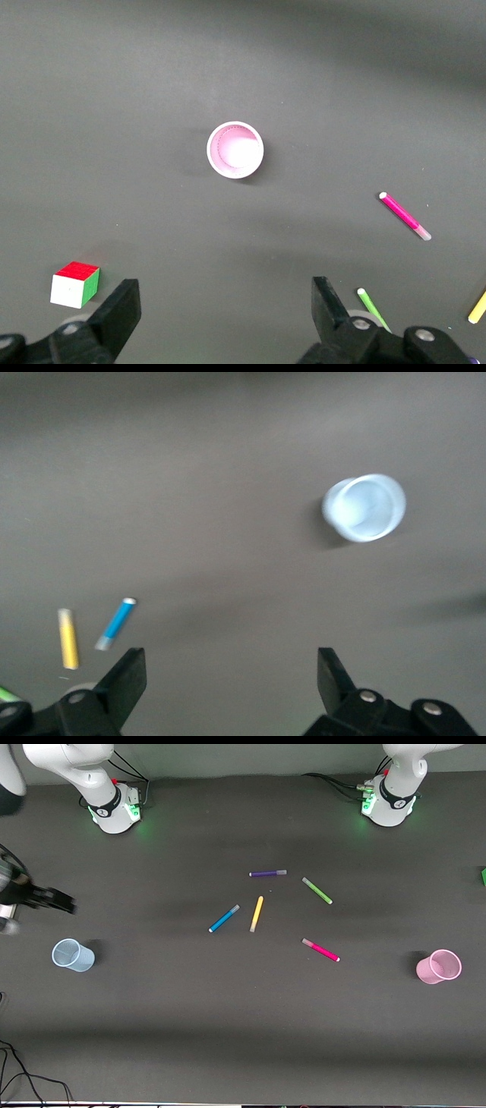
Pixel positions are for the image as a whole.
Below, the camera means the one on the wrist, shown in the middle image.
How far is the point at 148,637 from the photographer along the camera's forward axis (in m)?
0.577

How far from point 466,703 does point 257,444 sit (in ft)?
2.041

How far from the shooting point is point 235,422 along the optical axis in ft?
1.574

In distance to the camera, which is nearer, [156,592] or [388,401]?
[388,401]

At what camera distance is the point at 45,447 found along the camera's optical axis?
0.507 m

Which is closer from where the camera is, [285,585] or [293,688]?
[285,585]

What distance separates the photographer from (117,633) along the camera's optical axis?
57.8 centimetres

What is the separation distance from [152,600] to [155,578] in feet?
0.151

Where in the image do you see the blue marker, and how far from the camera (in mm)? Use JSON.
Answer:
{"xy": [116, 623], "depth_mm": 565}

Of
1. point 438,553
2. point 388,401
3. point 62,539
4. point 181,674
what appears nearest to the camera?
point 388,401

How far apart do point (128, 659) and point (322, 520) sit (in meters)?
0.426

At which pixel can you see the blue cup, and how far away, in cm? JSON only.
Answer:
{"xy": [364, 506], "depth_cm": 47.8}

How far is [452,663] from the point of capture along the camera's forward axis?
542mm

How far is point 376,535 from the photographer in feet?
1.389

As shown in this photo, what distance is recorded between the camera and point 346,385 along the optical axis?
0.458 metres

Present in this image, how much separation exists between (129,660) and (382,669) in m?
0.549

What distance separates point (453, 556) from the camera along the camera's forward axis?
1.651ft

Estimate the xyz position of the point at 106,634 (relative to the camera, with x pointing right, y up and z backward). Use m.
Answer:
(-0.273, -0.157, -0.575)

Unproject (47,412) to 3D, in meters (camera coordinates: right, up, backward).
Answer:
(-0.335, 0.243, -0.494)
